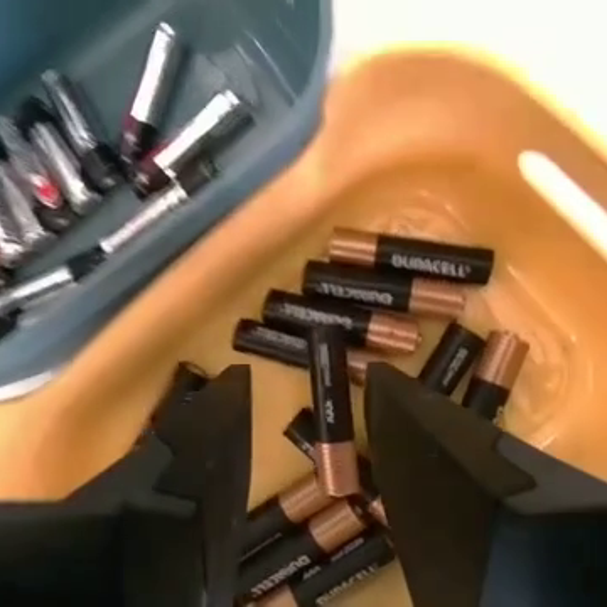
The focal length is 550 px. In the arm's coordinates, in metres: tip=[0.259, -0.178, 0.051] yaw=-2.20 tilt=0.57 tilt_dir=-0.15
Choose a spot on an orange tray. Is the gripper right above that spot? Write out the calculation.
Orange tray: at (597, 338)
Where the gripper would land: (336, 391)
Gap right in the image ≈ 0.062 m
Gap up in the image ≈ 0.013 m
Image right, in the arm's axes = (cos(yaw), sin(yaw)) = (cos(-2.20), sin(-2.20)) = (-0.589, -0.808)
Image up, in the arm's axes = (-sin(yaw), cos(yaw)) = (0.808, -0.589)
Move = gap right · image right + gap up · image up = 0.062 · (-0.589, -0.808) + 0.013 · (0.808, -0.589) = (-0.026, -0.058) m
New position = tip + move = (0.259, -0.178) + (-0.026, -0.058) = (0.233, -0.236) m
Distance to move = √((-0.026)² + (-0.058)²) = 0.064 m
Lined up (within 0.02 m)? 0.064 ≥ 0.02, so no
